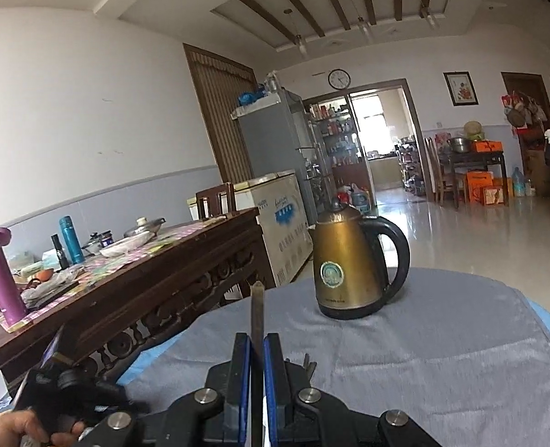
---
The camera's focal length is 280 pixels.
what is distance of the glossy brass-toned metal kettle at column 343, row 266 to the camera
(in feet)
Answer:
1.7
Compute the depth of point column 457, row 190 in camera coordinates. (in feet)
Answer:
11.3
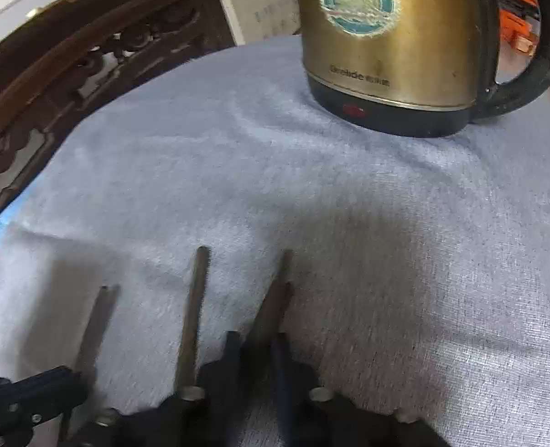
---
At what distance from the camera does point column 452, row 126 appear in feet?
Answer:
0.6
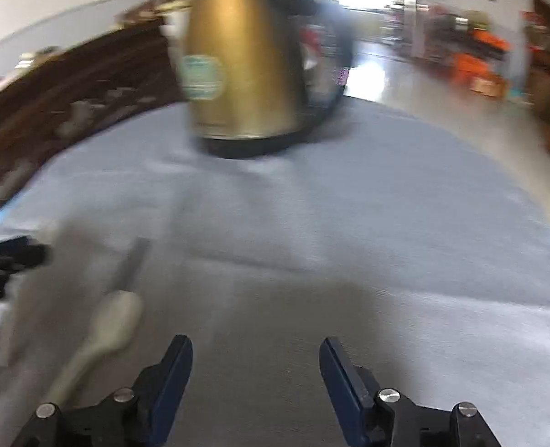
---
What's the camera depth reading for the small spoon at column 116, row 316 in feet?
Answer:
0.6
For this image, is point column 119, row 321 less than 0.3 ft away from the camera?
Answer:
nope
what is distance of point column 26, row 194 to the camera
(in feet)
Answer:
1.1
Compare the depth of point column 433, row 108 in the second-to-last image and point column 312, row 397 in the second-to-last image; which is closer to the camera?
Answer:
point column 312, row 397 in the second-to-last image
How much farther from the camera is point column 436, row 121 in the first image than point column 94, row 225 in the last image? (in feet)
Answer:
11.5
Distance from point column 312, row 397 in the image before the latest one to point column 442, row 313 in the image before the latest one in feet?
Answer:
0.3
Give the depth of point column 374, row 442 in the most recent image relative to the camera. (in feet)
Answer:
0.2
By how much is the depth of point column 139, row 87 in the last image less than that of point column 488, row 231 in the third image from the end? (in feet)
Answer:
5.5
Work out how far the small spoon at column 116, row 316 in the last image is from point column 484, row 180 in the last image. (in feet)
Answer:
1.4
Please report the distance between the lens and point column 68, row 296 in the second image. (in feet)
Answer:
0.5
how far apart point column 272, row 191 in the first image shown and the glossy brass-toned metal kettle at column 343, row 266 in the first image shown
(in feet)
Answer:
5.7
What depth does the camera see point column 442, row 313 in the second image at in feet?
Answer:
0.4
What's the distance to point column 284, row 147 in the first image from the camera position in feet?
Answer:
10.0
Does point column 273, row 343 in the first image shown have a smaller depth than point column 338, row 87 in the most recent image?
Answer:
yep
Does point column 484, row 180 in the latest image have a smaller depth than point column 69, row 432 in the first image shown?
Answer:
nope
